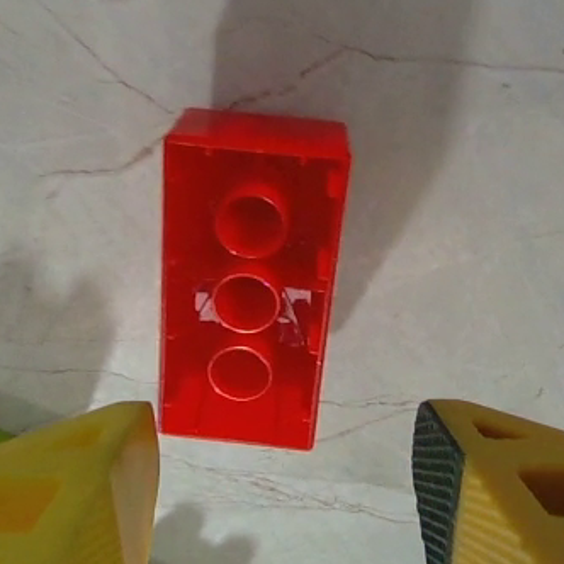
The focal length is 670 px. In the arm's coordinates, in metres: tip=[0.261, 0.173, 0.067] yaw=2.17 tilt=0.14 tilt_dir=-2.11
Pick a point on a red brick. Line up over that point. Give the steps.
Red brick: pixel (250, 277)
Where the gripper would land: (295, 322)
Error right in the image ≈ -0.008 m
Error up in the image ≈ 0.009 m
Image right, in the arm's axes = (cos(yaw), sin(yaw)) = (cos(2.17), sin(2.17)) = (-0.564, 0.826)
Image up, in the arm's axes = (-sin(yaw), cos(yaw)) = (-0.826, -0.564)
Move = error right * image right + error up * image up = -0.008 * (-0.564, 0.826) + 0.009 * (-0.826, -0.564) = (-0.003, -0.012) m
New position = tip + move = (0.261, 0.173) + (-0.003, -0.012) = (0.258, 0.161) m
Distance to move = sqrt((-0.003)^2 + (-0.012)^2) = 0.012 m
Already lined up (within 0.02 m)? 0.012 < 0.02, so yes
